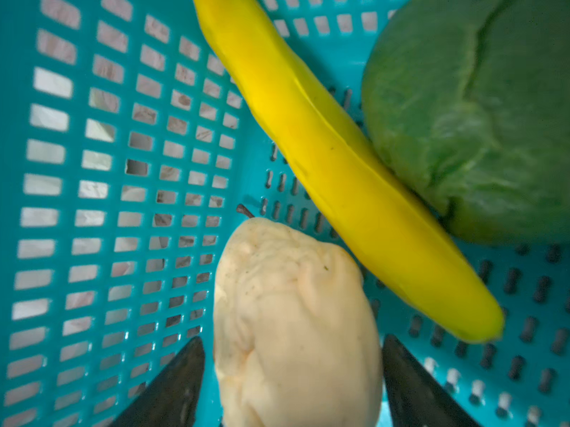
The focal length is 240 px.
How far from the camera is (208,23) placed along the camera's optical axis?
0.309 feet

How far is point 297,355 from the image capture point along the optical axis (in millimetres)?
70

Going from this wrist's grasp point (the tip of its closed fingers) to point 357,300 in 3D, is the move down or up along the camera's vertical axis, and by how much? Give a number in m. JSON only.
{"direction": "up", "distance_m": 0.022}

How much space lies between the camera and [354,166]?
84 millimetres

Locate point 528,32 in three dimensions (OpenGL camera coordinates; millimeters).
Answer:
(48, 33, -44)

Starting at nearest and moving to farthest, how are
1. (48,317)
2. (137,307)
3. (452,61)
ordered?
(452,61)
(48,317)
(137,307)

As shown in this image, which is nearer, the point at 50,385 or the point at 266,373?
the point at 266,373

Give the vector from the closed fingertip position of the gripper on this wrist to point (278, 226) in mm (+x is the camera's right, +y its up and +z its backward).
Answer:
(-5, 44, -13)

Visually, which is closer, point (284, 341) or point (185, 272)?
point (284, 341)

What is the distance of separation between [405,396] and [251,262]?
65 mm

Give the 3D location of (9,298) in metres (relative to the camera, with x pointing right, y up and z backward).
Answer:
(-0.093, -0.027, -0.084)

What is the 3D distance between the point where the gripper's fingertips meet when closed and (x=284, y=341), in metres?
0.027

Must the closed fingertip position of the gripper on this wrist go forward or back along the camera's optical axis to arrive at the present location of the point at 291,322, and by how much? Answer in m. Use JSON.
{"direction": "back", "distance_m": 0.021}

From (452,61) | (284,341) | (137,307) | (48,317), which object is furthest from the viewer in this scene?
(137,307)

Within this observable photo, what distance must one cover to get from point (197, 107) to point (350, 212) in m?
0.086

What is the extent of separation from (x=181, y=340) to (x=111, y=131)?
109 mm

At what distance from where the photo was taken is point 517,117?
4.6 centimetres

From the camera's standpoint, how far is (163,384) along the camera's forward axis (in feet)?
0.229

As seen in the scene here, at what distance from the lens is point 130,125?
0.098 metres

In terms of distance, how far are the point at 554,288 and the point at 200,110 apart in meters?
0.167

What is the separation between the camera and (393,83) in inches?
2.50

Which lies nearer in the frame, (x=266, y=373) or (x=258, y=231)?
(x=266, y=373)

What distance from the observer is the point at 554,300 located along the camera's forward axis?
8.4 centimetres

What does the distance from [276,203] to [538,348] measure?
12.5 centimetres

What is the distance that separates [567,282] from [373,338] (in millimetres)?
74

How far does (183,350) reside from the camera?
8.3 centimetres

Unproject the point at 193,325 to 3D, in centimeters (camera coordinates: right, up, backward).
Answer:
(-5.5, -6.3, -14.6)
